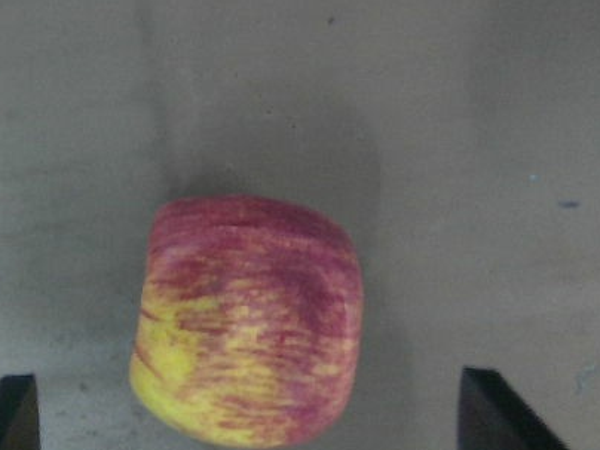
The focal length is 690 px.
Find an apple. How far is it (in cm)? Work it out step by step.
Location: (244, 358)
Edge pixels: (230, 446), (268, 200)
Apparent size = √((268 − 230)² + (446 − 200)²) = 249 px
Physical size ≈ 6.7 cm
Distance = focal length × physical size / apparent size = 690 × 6.7 / 249 = 18.6 cm
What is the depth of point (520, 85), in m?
0.230
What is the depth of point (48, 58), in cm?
23.3
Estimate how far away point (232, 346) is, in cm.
18.0
